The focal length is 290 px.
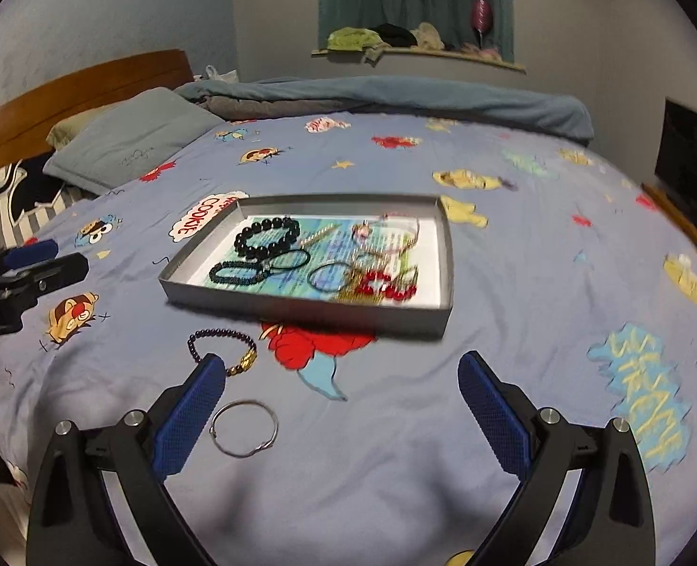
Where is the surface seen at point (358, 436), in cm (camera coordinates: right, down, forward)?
(0.7, 9.9, 16.9)

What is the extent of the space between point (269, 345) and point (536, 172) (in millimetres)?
627

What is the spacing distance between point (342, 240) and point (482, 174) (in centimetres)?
34.3

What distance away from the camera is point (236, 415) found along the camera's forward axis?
0.18 meters

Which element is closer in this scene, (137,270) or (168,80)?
(137,270)

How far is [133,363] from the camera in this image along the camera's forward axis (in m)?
0.22

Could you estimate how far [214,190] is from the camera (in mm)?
509

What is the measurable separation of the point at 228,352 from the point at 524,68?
2.46 m

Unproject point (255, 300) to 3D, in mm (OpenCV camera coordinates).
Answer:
(-81, 15, 242)

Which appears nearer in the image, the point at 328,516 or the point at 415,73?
the point at 328,516

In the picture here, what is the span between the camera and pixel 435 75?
1.68 metres

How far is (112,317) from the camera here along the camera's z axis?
0.27 metres

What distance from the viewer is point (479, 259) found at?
300 millimetres

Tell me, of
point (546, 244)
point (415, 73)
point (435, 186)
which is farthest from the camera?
point (415, 73)

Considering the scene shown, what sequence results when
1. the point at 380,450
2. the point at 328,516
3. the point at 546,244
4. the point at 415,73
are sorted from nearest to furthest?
the point at 328,516 < the point at 380,450 < the point at 546,244 < the point at 415,73

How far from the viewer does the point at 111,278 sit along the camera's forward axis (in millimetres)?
321

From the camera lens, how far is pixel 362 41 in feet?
5.07

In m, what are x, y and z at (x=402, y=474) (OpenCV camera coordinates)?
(0.033, 0.115, 0.145)

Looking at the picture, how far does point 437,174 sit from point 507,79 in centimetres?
195.1

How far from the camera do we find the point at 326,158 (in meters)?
0.60

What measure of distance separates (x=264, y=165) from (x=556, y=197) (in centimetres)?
60.8

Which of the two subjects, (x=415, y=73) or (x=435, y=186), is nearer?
(x=435, y=186)

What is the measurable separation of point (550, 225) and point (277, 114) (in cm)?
105.2
